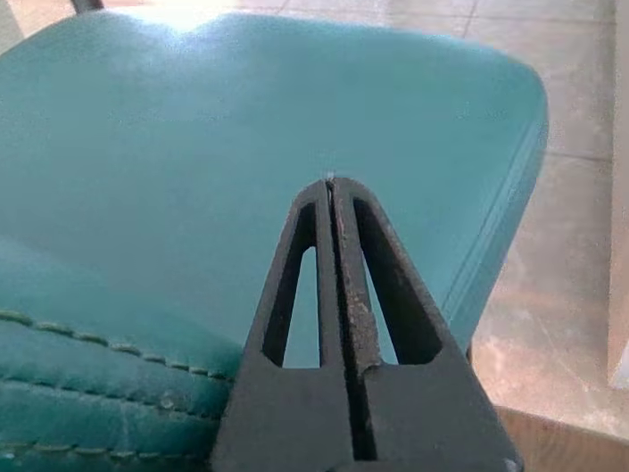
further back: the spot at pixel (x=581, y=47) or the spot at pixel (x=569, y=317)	the spot at pixel (x=581, y=47)
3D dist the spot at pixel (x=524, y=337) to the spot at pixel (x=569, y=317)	8.6 cm
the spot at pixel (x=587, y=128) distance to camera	127.8 cm
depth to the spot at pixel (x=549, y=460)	78.6 cm
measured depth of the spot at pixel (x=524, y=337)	92.2 cm
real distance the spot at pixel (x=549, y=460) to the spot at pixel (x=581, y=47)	114.2 cm
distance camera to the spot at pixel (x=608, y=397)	83.9 cm
